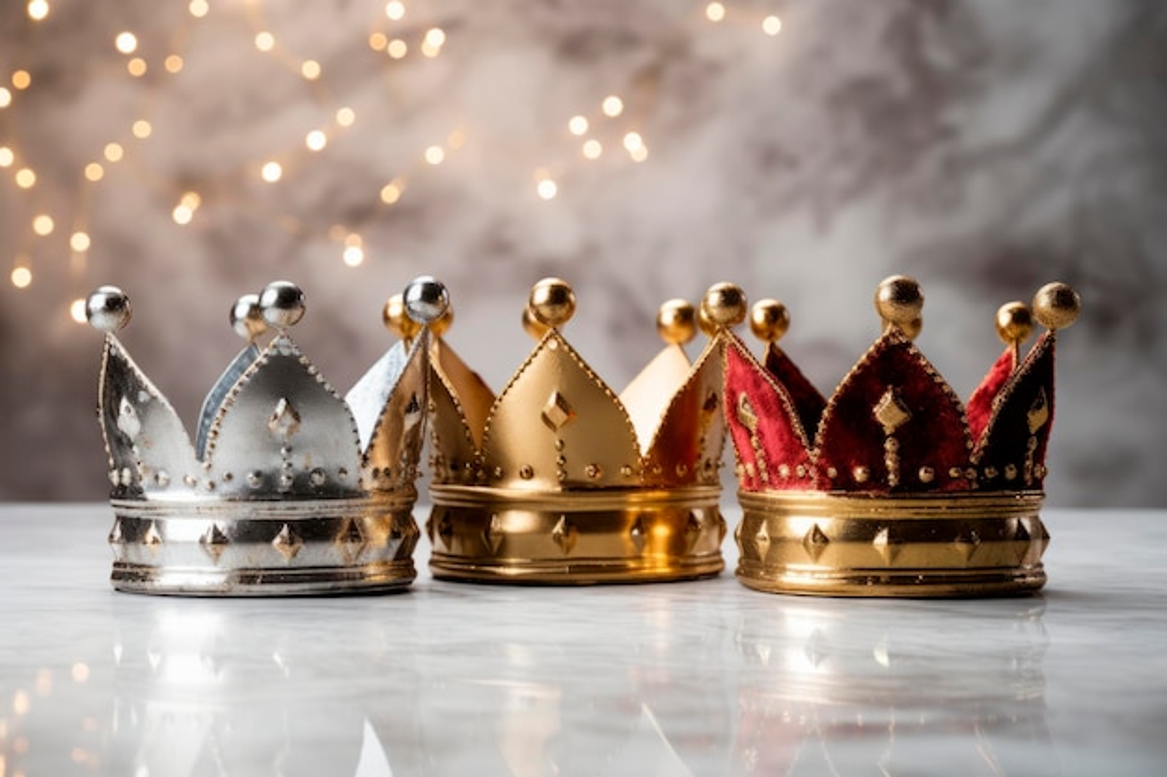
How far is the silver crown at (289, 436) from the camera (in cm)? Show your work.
Opposite edges: (87, 300), (449, 300)
Physical span ≈ 13.9 cm
Span in the image = 449 - 87 = 362 px
Focal length ≈ 2920 px
Depth = focal length · physical span / span in the image = 2920 · 13.9 / 362 = 112.1 cm
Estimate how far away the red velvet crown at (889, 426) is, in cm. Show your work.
Opposite edges: (724, 418), (1054, 418)
Physical span ≈ 12.6 cm
Span in the image = 1054 - 724 = 330 px
Depth = focal length · physical span / span in the image = 2920 · 12.6 / 330 = 111.5 cm
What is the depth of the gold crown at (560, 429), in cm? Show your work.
Opposite edges: (559, 279), (559, 585)
Physical span ≈ 12.4 cm
Span in the image = 585 - 279 = 306 px
Depth = focal length · physical span / span in the image = 2920 · 12.4 / 306 = 118.3 cm
